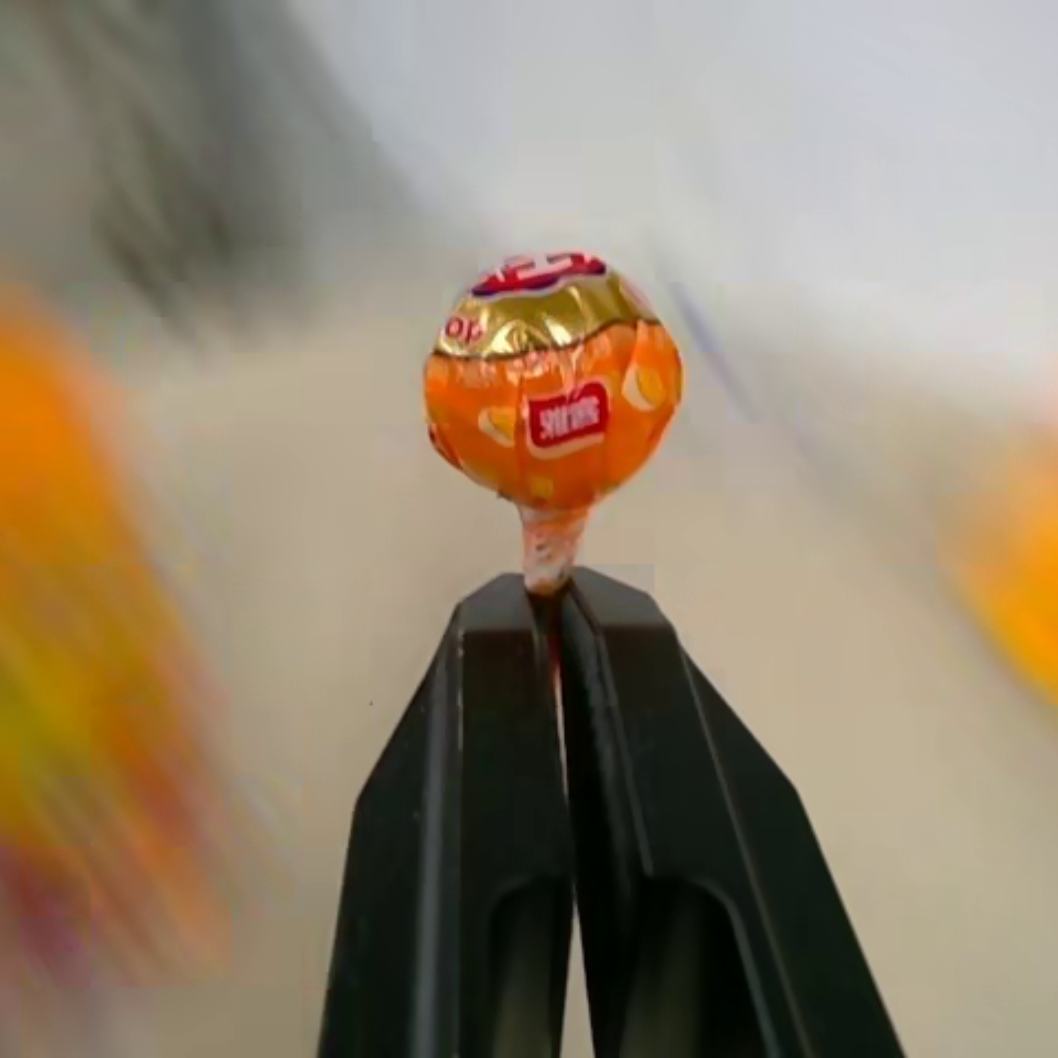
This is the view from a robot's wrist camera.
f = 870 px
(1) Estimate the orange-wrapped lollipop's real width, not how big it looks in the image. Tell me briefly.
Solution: About 0.9 inches, judging by the image.
